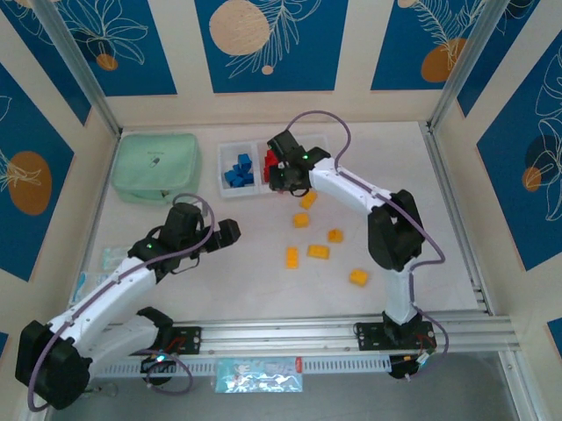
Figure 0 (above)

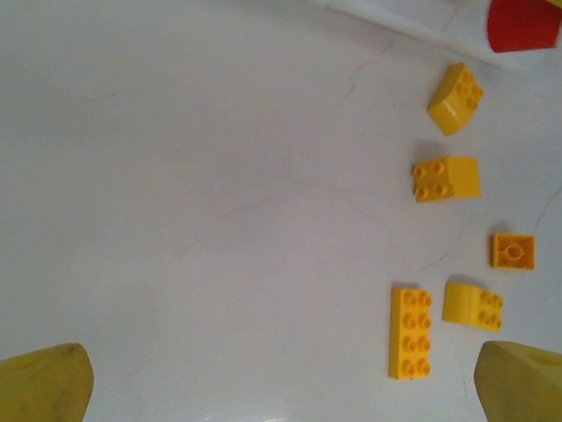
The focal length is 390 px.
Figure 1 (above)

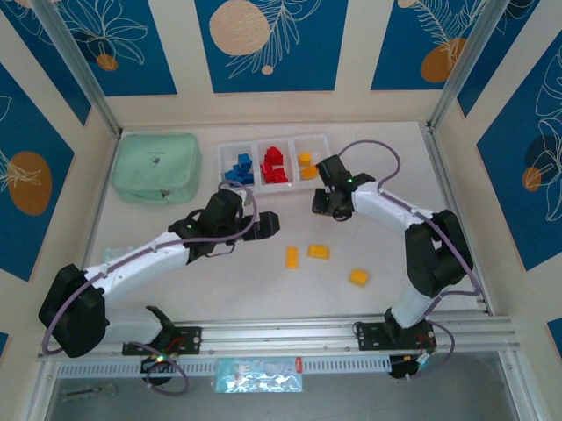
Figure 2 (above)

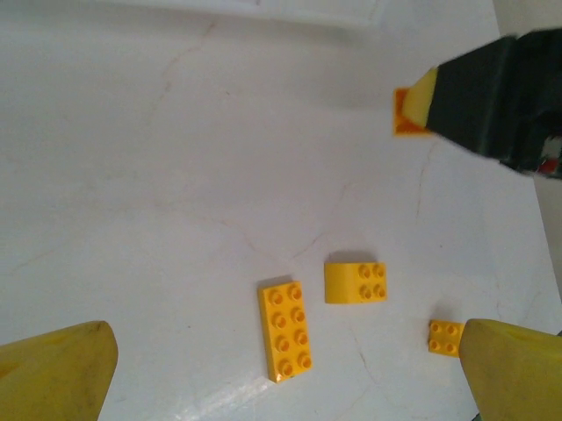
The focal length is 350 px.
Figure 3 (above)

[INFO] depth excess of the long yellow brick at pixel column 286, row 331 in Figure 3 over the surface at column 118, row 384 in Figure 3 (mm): 52
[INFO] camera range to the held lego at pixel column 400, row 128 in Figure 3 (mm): 235
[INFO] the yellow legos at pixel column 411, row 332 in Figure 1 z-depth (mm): 277
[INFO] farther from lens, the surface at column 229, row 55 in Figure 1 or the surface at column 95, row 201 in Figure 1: surface at column 229, row 55 in Figure 1
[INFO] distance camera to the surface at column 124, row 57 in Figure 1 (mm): 200
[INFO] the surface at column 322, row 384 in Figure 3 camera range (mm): 262
